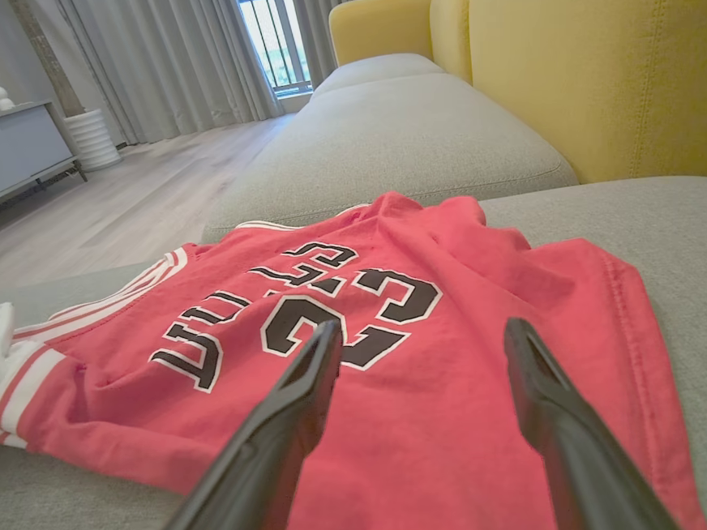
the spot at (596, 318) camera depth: 7 inches
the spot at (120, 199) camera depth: 89 inches
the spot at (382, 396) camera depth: 7 inches
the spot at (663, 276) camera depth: 8 inches
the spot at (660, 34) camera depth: 16 inches
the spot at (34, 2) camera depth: 119 inches
